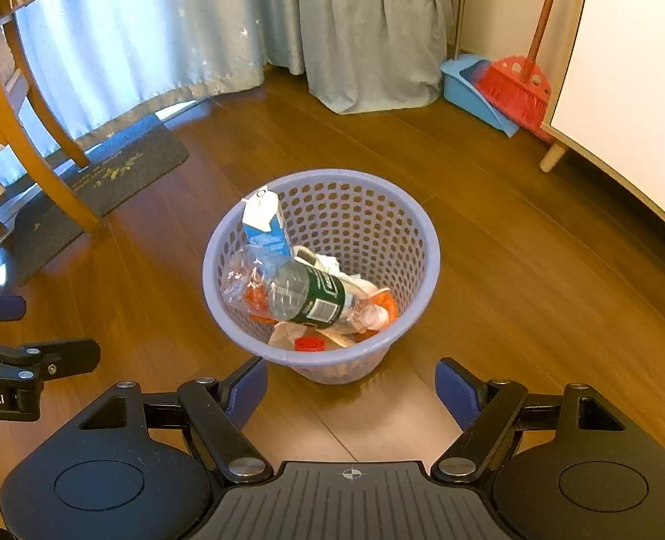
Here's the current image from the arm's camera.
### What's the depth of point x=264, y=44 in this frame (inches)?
35.1

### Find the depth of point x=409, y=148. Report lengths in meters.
0.819

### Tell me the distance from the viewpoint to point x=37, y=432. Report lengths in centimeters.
39.5

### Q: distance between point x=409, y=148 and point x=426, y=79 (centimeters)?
19.5

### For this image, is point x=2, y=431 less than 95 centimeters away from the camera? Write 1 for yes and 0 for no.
1

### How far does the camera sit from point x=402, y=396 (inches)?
19.1

